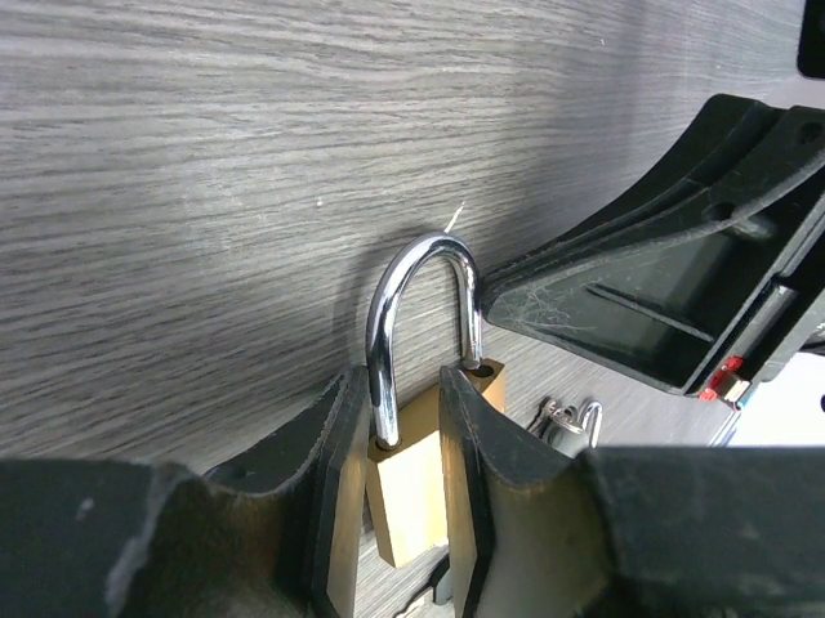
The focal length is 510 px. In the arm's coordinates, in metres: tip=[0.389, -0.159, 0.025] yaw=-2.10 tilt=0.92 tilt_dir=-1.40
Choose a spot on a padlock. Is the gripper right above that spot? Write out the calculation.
Padlock: at (410, 500)
Spot straight below the gripper: (395, 370)
Offset right in the image ≈ 0.004 m
Offset up in the image ≈ -0.049 m
Image right, in the arm's axes = (cos(yaw), sin(yaw)) = (cos(-2.10), sin(-2.10)) = (-0.505, -0.863)
Image up, in the arm's axes = (-sin(yaw), cos(yaw)) = (0.863, -0.505)
Move = offset right × image right + offset up × image up = 0.004 × (-0.505, -0.863) + (-0.049) × (0.863, -0.505) = (-0.044, 0.021) m
New position = tip + move = (0.389, -0.159) + (-0.044, 0.021) = (0.345, -0.138) m
Length of the move = √((-0.044)² + 0.021²) = 0.049 m
Lined up (within 0.02 m)? 0.049 ≥ 0.02, so no
